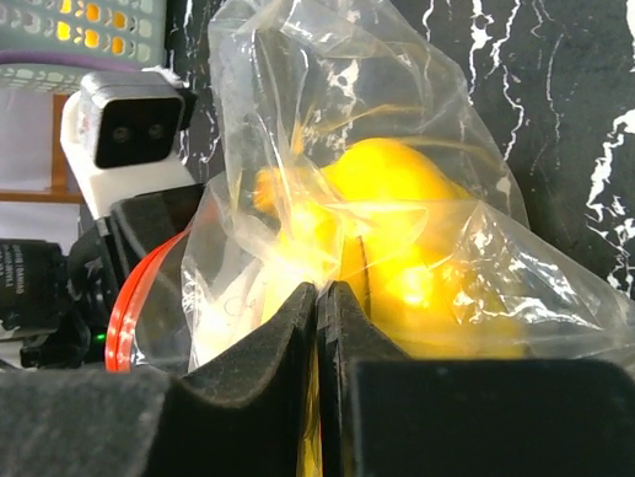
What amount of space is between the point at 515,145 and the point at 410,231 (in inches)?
3.03

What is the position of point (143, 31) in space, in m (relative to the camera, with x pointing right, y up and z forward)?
(-0.165, 0.196, 0.463)

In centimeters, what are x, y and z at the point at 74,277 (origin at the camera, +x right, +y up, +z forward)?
(-13.9, -2.2, 28.4)

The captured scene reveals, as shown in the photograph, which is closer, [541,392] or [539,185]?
[541,392]

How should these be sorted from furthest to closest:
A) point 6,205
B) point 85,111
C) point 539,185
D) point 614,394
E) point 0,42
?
1. point 6,205
2. point 0,42
3. point 85,111
4. point 539,185
5. point 614,394

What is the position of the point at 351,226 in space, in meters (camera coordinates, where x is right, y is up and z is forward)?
(0.012, 0.004, 0.165)

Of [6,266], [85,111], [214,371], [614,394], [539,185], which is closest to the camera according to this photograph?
[614,394]

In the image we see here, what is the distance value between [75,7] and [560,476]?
49.5 centimetres

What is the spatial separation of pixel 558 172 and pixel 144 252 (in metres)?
0.178

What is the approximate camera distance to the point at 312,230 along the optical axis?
0.550 feet

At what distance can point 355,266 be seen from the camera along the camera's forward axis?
0.161 m

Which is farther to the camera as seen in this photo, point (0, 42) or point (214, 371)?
point (0, 42)

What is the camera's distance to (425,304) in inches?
6.03

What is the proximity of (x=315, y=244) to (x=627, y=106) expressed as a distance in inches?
4.87

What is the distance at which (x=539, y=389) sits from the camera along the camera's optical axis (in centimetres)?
3.5

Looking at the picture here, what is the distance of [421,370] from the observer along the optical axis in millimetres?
37

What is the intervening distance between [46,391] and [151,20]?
502 millimetres

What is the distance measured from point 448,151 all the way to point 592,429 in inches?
7.42

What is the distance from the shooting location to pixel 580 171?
18.1 centimetres

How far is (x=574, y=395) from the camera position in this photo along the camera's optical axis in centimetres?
3.5

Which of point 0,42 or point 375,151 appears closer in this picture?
point 375,151

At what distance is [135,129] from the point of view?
24.0cm

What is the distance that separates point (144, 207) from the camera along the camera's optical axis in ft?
0.742
